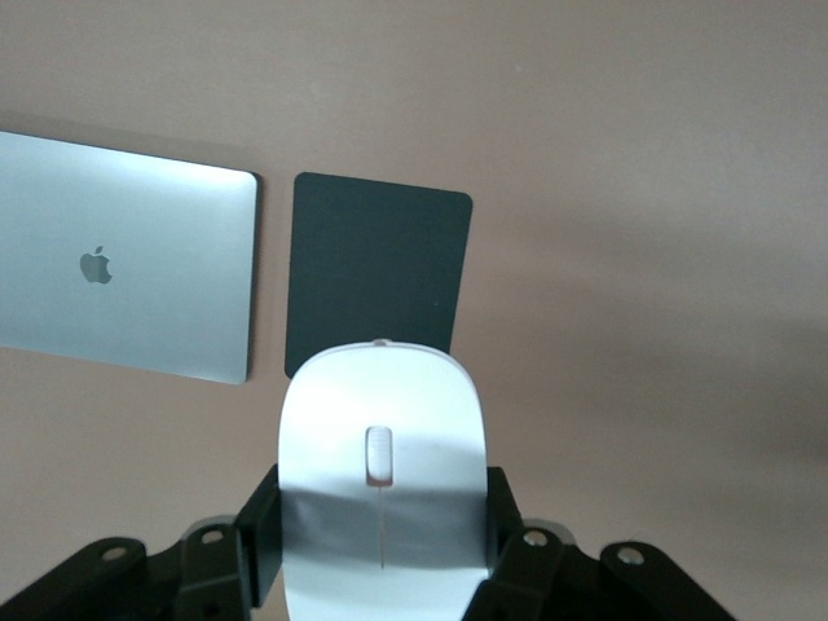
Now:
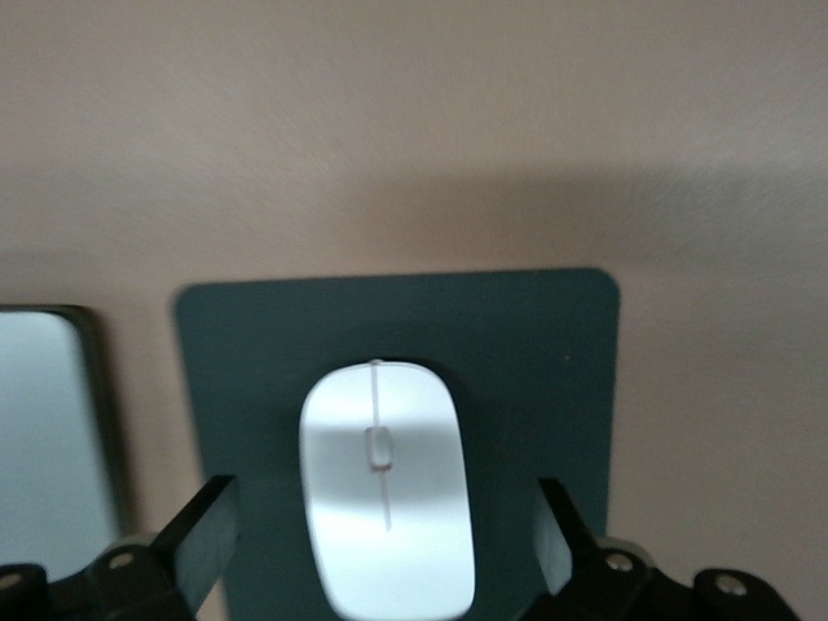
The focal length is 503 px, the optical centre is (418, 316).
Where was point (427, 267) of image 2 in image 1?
[397, 182]
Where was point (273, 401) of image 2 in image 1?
[326, 227]
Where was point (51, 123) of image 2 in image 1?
[260, 98]
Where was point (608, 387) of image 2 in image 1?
[462, 244]
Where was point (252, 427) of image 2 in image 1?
[315, 237]
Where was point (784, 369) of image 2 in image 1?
[532, 248]
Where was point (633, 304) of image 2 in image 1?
[475, 211]
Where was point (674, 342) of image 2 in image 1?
[490, 229]
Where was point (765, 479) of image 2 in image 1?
[521, 296]
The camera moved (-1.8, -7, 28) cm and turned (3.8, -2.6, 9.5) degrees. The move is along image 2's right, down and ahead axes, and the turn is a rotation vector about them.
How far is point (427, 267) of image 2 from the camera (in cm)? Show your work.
In image 1: (397, 182)
Lens distortion: small
Without the rotation = (397, 182) rotated by (-3.8, 2.6, -9.5) degrees = (401, 221)
Shift in y = 221 - 267 = -46 px
Pixels from centre = 221 - 316 = -95 px
Depth = (focal length * move down - pixels from centre * move ahead) / shift = (503 * (-7) - (-95) * 28) / (-46) = (-3521 - (-2660)) / (-46) = -861 / (-46) = 18.7 cm
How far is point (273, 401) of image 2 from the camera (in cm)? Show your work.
In image 1: (326, 227)
Lens distortion: small
Without the rotation = (326, 227) rotated by (-3.8, 2.6, -9.5) degrees = (340, 276)
Shift in y = 276 - 401 = -125 px
Pixels from centre = 276 - 316 = -40 px
Depth = (focal length * move down - pixels from centre * move ahead) / shift = (503 * (-7) - (-40) * 28) / (-125) = (-3521 - (-1120)) / (-125) = -2401 / (-125) = 19.2 cm
